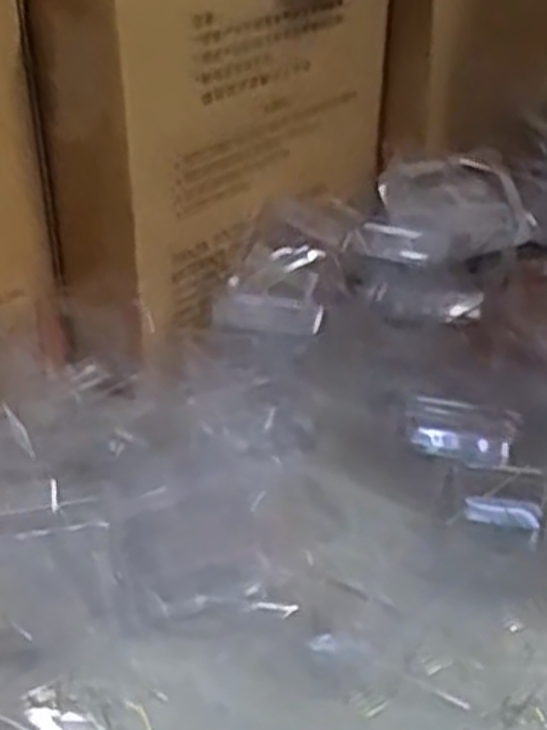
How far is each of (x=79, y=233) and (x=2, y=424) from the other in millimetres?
128

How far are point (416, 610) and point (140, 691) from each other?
141 millimetres

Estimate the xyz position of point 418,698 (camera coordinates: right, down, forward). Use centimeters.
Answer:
(6.4, 14.9, 45.3)

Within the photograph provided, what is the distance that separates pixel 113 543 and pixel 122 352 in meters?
0.185

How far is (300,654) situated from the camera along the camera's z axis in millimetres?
470

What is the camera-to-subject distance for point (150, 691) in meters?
0.449

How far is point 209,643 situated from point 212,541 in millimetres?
57

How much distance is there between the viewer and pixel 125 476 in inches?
21.40

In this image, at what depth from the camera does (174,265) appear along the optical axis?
2.165 feet

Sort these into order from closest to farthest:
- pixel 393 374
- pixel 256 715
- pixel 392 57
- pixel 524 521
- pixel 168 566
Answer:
1. pixel 256 715
2. pixel 168 566
3. pixel 524 521
4. pixel 393 374
5. pixel 392 57

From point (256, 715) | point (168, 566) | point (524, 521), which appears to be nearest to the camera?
point (256, 715)

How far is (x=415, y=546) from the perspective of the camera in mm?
535

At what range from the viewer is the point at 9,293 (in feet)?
2.043

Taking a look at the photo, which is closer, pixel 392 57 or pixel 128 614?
pixel 128 614

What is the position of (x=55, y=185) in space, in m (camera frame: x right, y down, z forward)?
(-0.136, -0.111, 0.627)

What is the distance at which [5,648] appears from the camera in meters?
0.453

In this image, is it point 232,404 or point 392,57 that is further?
point 392,57

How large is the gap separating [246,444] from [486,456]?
5.47 inches

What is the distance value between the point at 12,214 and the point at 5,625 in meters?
0.268

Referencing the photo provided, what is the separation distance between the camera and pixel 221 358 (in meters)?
0.606

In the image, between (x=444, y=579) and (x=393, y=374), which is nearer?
(x=444, y=579)

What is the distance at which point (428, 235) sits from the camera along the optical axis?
26.35 inches

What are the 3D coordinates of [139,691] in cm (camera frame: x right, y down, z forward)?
(-6.0, 14.7, 44.8)
